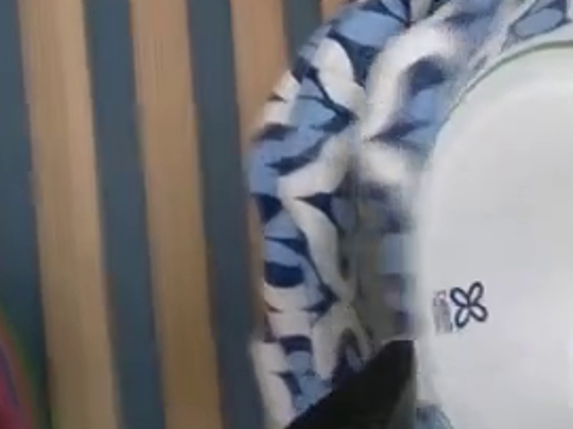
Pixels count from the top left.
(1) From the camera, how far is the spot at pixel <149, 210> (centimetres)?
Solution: 21.3 cm.
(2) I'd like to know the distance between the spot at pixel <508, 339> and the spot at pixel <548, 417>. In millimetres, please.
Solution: 26 mm.
